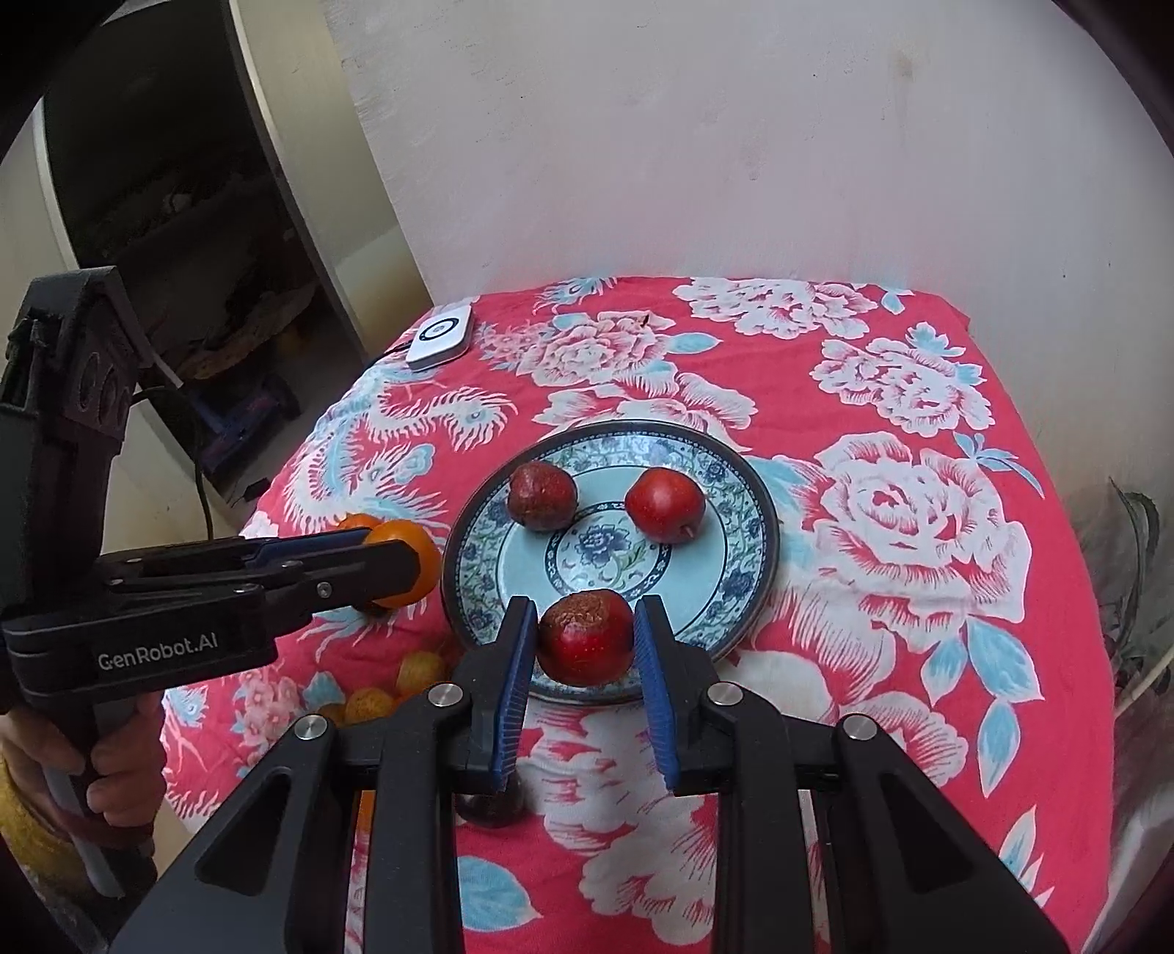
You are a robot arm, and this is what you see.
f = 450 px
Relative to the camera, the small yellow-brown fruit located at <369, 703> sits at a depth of 149 mm.
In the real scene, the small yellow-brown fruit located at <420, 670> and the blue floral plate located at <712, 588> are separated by 121 mm, point to point.
